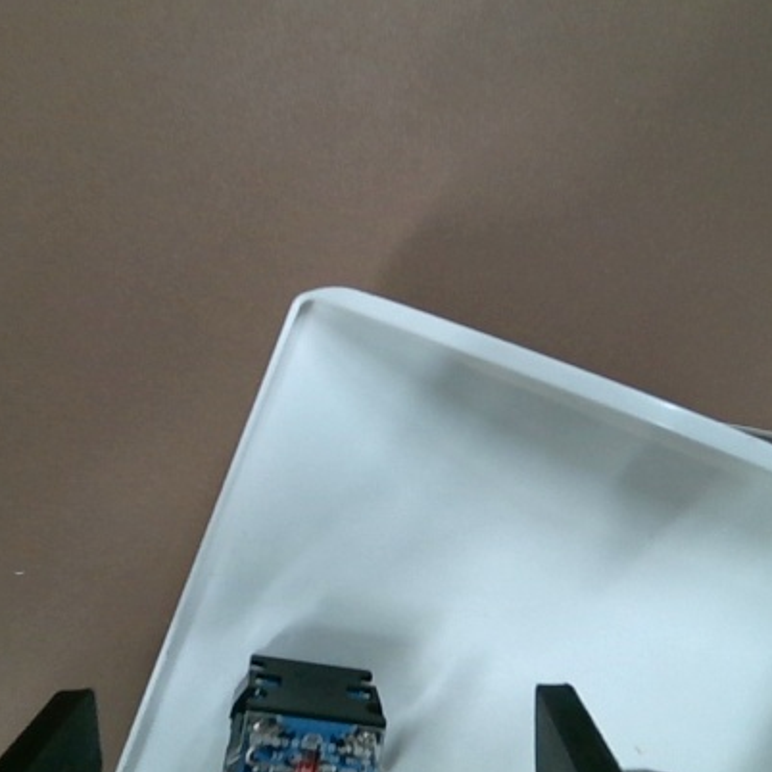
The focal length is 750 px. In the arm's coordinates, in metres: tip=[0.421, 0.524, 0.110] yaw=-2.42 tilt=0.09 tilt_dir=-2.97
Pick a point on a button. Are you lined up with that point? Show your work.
Button: pixel (302, 761)
Going straight down, the gripper lands at: (314, 645)
Gap right in the picture ≈ -0.003 m
Gap up in the picture ≈ -0.016 m
Picture right, in the arm's axes = (cos(yaw), sin(yaw)) = (cos(-2.42), sin(-2.42)) = (-0.751, -0.661)
Picture up, in the arm's axes = (-sin(yaw), cos(yaw)) = (0.661, -0.751)
Move = gap right × picture right + gap up × picture up = -0.003 × (-0.751, -0.661) + (-0.016) × (0.661, -0.751) = (-0.008, 0.014) m
Goal = tip + move = (0.421, 0.524) + (-0.008, 0.014) = (0.413, 0.538) m
Length of the move = √((-0.008)² + 0.014²) = 0.016 m
Lined up (within 0.02 m)? 0.016 < 0.02, so yes
